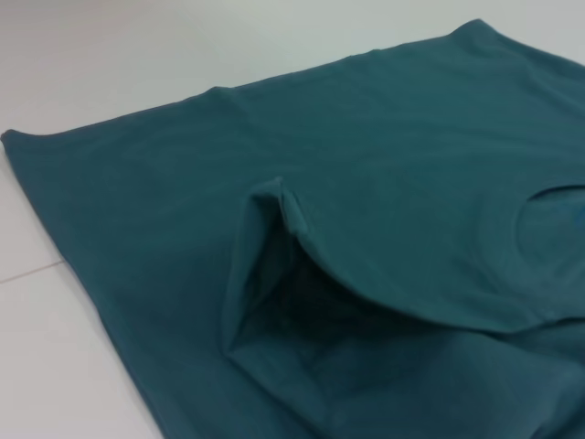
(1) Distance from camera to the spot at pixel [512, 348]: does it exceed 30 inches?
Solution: no
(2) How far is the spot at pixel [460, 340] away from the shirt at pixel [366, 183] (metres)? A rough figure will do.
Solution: 0.15 metres
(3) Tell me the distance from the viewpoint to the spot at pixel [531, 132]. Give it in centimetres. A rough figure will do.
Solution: 46 centimetres
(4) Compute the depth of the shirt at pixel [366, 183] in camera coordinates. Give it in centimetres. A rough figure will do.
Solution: 40 centimetres
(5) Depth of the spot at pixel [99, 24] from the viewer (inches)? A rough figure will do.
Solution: 26 inches
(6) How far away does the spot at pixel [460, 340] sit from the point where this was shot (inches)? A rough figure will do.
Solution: 11 inches
